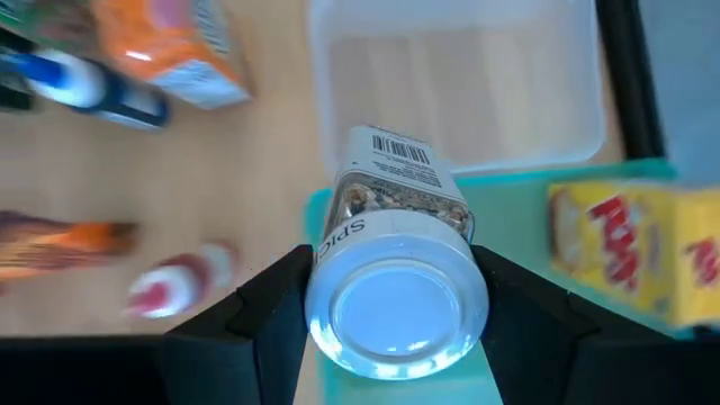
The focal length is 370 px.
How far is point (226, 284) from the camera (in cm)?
30.5
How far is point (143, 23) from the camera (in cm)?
17.4
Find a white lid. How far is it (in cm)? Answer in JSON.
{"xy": [396, 304], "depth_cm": 8.5}
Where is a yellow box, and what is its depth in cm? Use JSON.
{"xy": [633, 228], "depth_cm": 21.3}
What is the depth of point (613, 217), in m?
0.228
